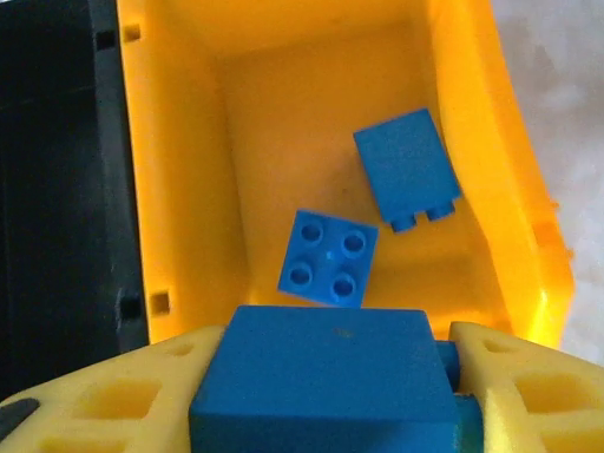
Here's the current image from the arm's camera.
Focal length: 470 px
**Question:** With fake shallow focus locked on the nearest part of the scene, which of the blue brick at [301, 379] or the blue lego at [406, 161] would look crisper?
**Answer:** the blue brick

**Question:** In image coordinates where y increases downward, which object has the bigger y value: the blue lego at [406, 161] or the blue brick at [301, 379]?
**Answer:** the blue brick

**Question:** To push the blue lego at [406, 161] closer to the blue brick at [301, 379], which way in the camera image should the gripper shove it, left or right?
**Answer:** left

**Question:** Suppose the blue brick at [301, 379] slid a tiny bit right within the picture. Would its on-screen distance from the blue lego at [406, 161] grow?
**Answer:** no

